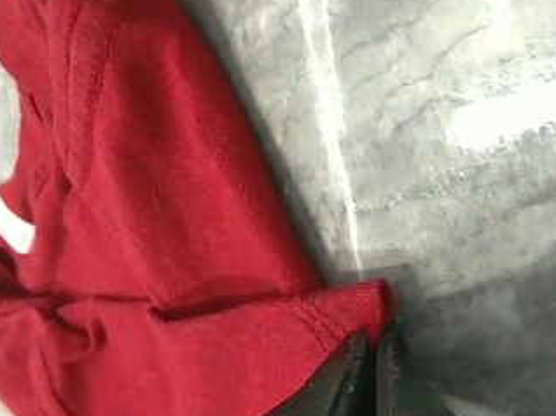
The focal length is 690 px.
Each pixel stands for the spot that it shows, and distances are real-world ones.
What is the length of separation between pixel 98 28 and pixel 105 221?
0.06 m

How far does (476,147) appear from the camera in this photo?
0.369ft

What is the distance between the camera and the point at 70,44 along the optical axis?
0.16 m

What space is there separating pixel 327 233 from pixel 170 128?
44 mm

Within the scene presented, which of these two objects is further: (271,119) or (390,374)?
(271,119)

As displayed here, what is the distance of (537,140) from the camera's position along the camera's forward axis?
0.10m

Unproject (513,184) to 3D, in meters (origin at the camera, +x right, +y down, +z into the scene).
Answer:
(0.038, -0.004, 0.109)

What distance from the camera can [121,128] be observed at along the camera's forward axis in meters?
0.17

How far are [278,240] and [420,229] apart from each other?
0.04 metres

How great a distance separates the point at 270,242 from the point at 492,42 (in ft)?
0.23

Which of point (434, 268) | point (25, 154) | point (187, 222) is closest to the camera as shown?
point (434, 268)

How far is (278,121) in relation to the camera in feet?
0.49

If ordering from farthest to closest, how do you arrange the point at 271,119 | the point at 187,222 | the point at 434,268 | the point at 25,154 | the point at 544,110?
the point at 25,154
the point at 187,222
the point at 271,119
the point at 434,268
the point at 544,110

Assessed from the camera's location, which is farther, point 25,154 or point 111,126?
point 25,154

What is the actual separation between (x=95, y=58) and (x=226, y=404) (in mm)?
96

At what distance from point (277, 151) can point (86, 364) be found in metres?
0.15

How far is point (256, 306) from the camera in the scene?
0.17 meters

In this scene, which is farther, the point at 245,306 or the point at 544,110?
the point at 245,306

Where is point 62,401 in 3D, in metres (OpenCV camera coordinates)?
(-0.081, 0.074, 0.272)

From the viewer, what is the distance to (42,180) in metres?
0.25

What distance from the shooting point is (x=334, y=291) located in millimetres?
148

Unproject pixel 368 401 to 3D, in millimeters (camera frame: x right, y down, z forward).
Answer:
(13, 29, 100)

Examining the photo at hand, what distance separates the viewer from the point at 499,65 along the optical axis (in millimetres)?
104
